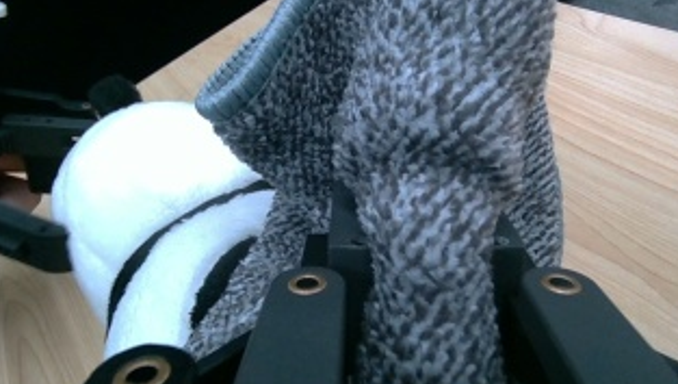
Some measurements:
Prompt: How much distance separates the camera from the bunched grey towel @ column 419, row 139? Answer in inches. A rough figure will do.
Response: 3 in, roughly.

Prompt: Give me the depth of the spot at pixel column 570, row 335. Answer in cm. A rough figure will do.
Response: Maybe 6 cm.

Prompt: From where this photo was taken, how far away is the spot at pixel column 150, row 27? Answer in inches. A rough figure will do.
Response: About 28 in from the camera.

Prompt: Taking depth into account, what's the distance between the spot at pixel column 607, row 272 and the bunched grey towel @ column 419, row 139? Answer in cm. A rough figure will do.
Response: It comes to 21 cm.

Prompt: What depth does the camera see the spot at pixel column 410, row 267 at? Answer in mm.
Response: 70 mm from the camera.

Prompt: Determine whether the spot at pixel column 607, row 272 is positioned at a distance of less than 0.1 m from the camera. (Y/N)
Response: N

